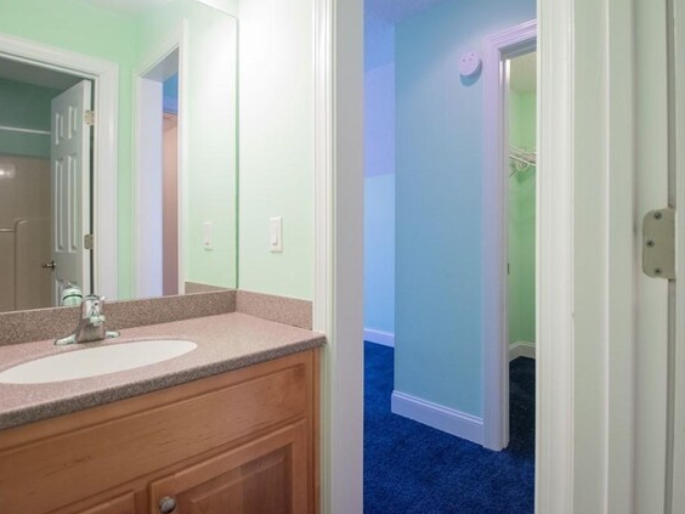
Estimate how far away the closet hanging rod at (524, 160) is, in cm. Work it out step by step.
Opposite edges: (509, 156), (535, 160)
Physical span: about 24.1 cm
Span in the image = sqrt((535 - 509)^2 + (160 - 156)^2) = 26 px
Focal length: about 380 px
Depth = focal length * physical span / span in the image = 380 * 24.1 / 26 = 352.2 cm
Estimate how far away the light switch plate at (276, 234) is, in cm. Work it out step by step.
Opposite edges: (275, 216), (276, 252)
Physical span: about 12.6 cm
Span in the image = sqrt((276 - 275)^2 + (252 - 216)^2) = 36 px
Depth = focal length * physical span / span in the image = 380 * 12.6 / 36 = 133.0 cm
